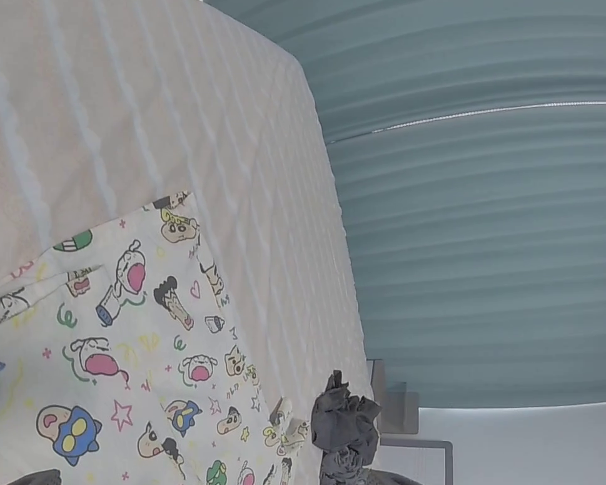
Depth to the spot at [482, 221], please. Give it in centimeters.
around 153.6 cm
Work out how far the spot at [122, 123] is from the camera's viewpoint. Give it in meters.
around 0.303 m
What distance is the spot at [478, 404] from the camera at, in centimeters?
around 187.4 cm
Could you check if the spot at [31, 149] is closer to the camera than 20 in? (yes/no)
yes
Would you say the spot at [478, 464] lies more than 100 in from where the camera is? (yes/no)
no
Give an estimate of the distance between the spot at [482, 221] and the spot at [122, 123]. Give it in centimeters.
around 160.9 cm
